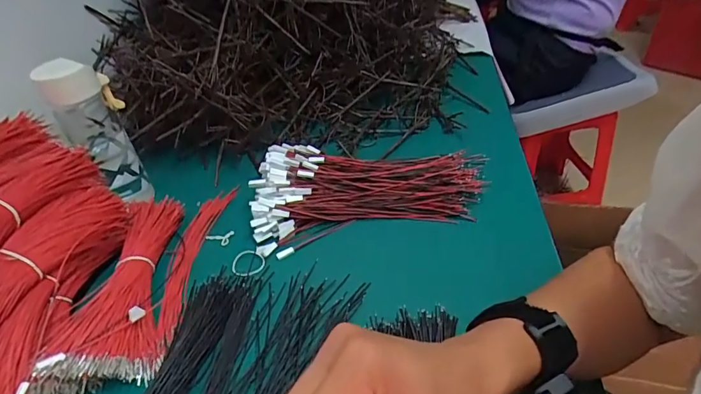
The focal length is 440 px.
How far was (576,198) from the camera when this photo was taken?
55.12 inches

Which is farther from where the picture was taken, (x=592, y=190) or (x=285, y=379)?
(x=592, y=190)

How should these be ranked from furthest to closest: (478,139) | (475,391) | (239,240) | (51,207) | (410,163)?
(478,139), (410,163), (239,240), (51,207), (475,391)

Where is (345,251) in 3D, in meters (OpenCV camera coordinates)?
(-0.006, 0.063, 0.514)

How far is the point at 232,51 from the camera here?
56.4 cm

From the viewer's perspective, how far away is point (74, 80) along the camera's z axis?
0.467 m

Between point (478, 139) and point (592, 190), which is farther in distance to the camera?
point (592, 190)

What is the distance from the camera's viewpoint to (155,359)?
0.399 m

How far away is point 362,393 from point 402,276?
0.321 m

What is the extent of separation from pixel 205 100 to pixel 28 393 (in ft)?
1.167

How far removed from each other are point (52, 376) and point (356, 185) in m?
0.343

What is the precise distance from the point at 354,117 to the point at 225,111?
0.189 meters

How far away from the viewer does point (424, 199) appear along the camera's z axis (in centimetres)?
52.2

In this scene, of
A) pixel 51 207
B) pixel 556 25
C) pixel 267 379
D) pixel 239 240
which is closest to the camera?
pixel 267 379

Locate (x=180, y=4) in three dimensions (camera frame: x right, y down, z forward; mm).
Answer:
(-219, -246, 568)

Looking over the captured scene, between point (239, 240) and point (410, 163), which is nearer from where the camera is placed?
point (239, 240)

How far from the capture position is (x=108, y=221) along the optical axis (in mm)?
468

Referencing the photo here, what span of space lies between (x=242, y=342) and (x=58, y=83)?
32.9 cm

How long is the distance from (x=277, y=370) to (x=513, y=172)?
1.196 ft

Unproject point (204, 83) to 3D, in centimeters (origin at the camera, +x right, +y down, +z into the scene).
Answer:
(-17.8, -13.8, 54.0)

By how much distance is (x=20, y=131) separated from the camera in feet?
1.498

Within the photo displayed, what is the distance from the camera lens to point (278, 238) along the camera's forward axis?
504 mm

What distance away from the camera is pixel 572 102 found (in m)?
1.221
